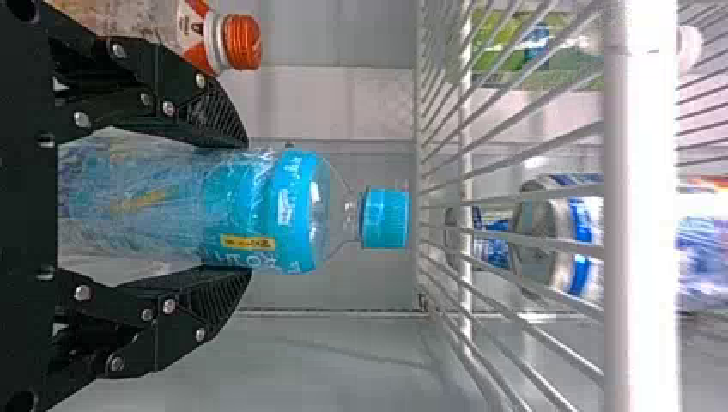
**Say which is more distant from the camera: the spot at pixel (533, 349) or the spot at pixel (328, 187).**
The spot at pixel (533, 349).

**Compute the depth of the blue-capped bottle near (258, 210) in camera coordinates. Give it in cm.**
About 17.3 cm.

**How far do you reckon the spot at pixel (328, 187) is from the blue-capped bottle near (258, 210) in cm?**
About 3.6 cm.

**How far off is the spot at pixel (285, 42) from whoever took this picture in cm?**
About 43.6 cm.

**Which is at a greater distance from the camera, the spot at pixel (86, 237) or the spot at pixel (95, 76)?**
The spot at pixel (86, 237).

